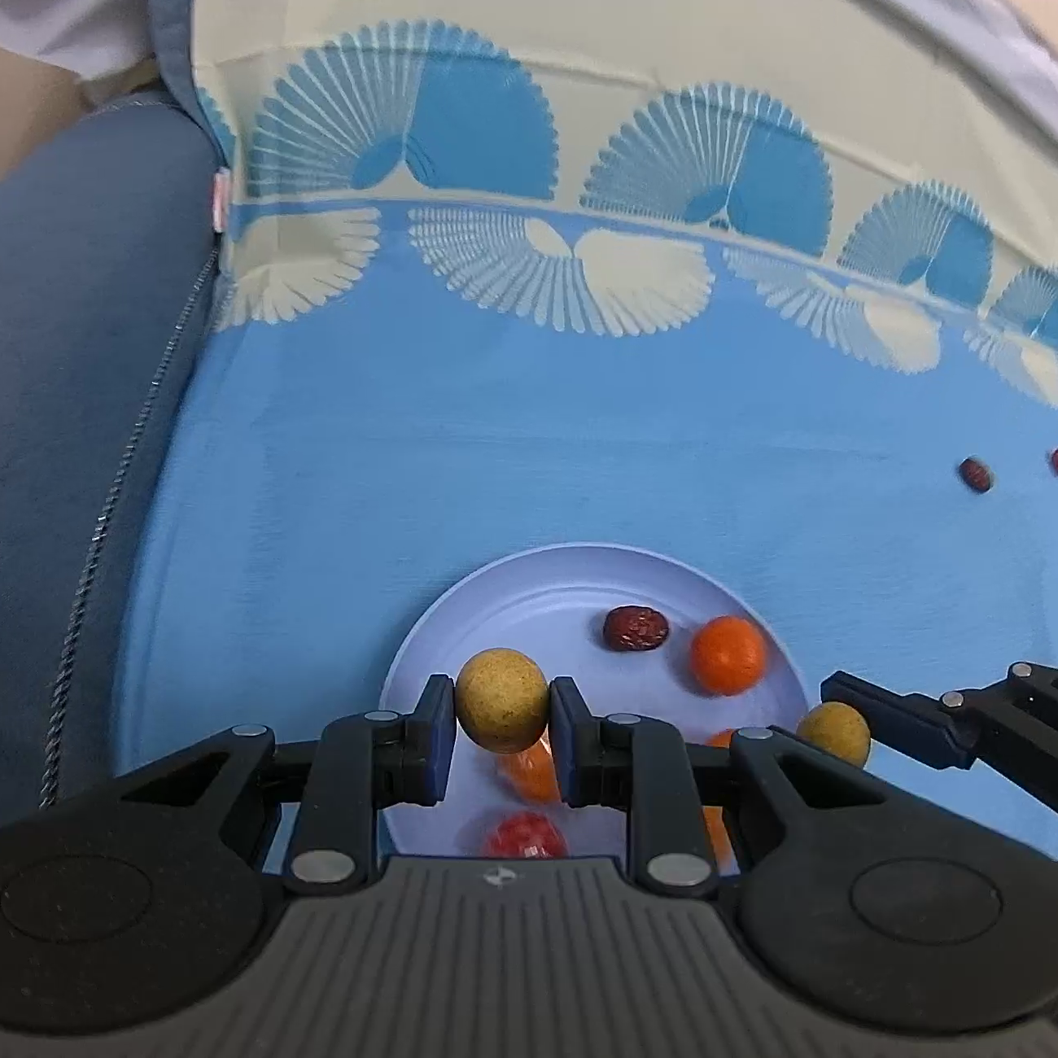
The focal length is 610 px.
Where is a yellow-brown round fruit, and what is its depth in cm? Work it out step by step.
Position in the image: (502, 692)
Opposite edges: (499, 648), (504, 752)
Apparent size = sqrt((504 - 499)^2 + (752 - 648)^2) = 104 px
True size: about 2.5 cm
Depth = focal length * true size / apparent size = 610 * 2.5 / 104 = 14.7 cm
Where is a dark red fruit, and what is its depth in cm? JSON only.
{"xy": [524, 835], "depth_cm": 21.3}
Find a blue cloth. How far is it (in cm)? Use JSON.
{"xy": [23, 339], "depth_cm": 20.0}
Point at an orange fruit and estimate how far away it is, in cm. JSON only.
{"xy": [727, 652], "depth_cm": 26.8}
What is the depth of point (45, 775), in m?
0.17
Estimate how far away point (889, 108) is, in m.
0.42
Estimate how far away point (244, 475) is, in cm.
32.7
